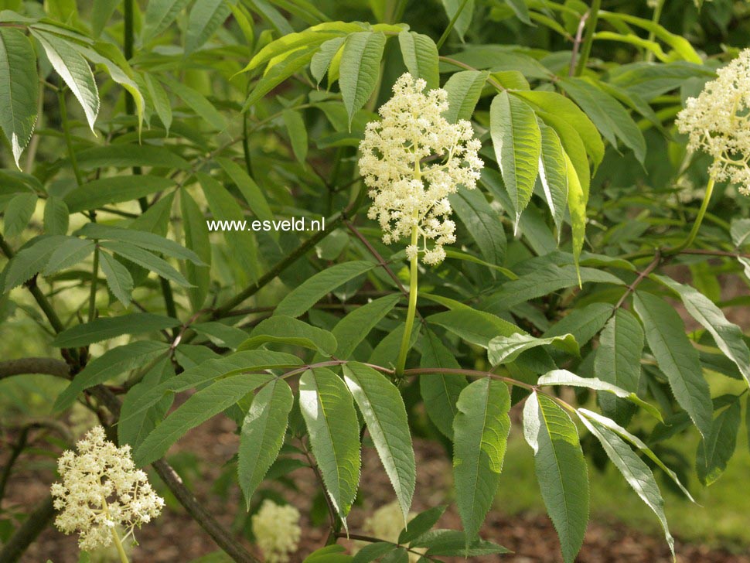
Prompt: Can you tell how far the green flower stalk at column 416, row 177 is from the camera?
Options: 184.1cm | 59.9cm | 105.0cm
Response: 59.9cm

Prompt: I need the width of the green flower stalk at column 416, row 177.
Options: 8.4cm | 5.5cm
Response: 5.5cm

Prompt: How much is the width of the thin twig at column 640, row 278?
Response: 0.3cm

